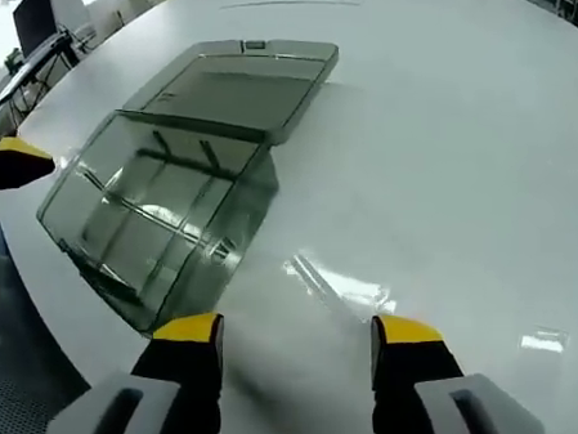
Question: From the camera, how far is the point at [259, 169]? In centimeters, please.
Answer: 13.8 cm

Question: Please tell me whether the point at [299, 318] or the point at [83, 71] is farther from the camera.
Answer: the point at [83, 71]

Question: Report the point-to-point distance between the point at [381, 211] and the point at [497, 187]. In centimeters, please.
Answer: 9.1 cm

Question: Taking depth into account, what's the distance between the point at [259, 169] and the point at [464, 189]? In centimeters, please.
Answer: 13.2 cm

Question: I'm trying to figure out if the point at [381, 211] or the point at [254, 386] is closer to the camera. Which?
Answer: the point at [254, 386]

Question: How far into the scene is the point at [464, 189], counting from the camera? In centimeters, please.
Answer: 15.2 cm

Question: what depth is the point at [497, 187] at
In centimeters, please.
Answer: 14.7 cm

